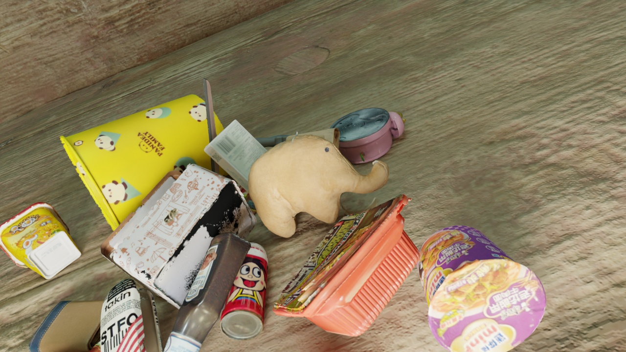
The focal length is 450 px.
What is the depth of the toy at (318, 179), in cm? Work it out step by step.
Edges: (248, 180), (387, 180)
Real size: about 20.6 cm
Size in pixels = 387 - 248 = 139 px
Depth = focal length * real size / size in pixels = 450 * 20.6 / 139 = 66.7 cm
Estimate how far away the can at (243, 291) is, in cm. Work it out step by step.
Edges: (251, 242), (239, 339)
Real size: about 13.1 cm
Size in pixels = sqrt((251 - 239)^2 + (339 - 242)^2) = 98 px
Depth = focal length * real size / size in pixels = 450 * 13.1 / 98 = 60.2 cm
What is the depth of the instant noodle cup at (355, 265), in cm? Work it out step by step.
Edges: (410, 198), (313, 323)
Real size: about 17.6 cm
Size in pixels = sqrt((410 - 313)^2 + (323 - 198)^2) = 158 px
Depth = focal length * real size / size in pixels = 450 * 17.6 / 158 = 50.1 cm
